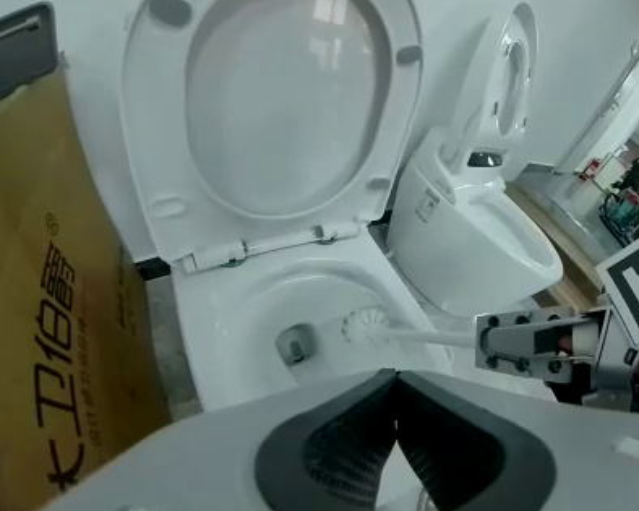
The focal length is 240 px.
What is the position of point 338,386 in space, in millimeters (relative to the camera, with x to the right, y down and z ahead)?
(5, 51, 90)

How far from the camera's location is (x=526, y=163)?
4.299ft

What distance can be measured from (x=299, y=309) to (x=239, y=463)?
1.492 ft

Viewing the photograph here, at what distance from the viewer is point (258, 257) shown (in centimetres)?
40.9

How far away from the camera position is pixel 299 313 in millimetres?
510

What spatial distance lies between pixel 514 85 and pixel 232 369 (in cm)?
107.3

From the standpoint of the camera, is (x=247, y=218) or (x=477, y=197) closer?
(x=247, y=218)

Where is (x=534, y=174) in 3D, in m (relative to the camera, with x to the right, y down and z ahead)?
(1.801, -0.730, 1.519)

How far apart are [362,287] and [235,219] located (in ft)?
0.832

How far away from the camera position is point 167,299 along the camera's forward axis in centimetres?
73.9

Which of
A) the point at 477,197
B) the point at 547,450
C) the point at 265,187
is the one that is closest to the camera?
the point at 547,450

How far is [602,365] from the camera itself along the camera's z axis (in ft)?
0.266

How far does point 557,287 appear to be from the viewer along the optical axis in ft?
2.920

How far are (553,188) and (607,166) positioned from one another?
308.8 cm

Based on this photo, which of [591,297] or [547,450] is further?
[591,297]

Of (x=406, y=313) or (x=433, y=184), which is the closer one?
(x=406, y=313)

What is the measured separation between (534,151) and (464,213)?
1421mm

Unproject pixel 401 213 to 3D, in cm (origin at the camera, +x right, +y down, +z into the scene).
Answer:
(29.0, -15.5, 84.0)

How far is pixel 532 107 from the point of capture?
87.1 cm

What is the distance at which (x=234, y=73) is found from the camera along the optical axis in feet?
0.720

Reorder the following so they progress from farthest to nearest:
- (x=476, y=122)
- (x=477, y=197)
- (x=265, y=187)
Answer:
(x=477, y=197) > (x=476, y=122) > (x=265, y=187)

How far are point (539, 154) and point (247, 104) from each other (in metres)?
2.112

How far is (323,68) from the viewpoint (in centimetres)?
24.6
